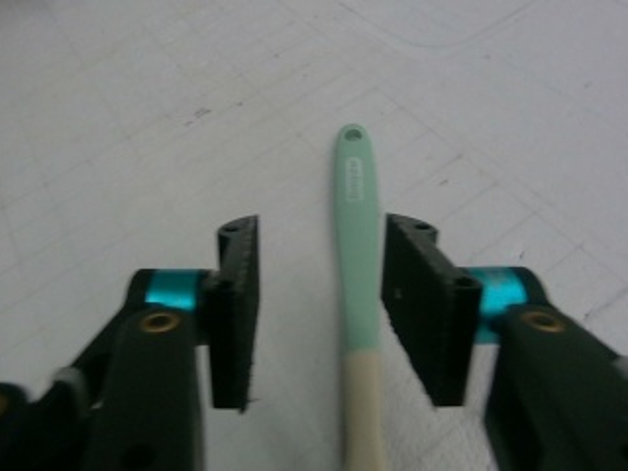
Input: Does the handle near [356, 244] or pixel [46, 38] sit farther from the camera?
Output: pixel [46, 38]
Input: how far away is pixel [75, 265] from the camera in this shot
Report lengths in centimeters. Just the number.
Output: 18.0
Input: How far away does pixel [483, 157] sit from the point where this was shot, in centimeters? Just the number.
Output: 19.0
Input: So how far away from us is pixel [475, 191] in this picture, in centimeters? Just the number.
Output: 18.2
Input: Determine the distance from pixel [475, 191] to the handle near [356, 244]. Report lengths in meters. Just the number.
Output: 0.055
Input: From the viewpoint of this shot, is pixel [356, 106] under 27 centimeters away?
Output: Yep
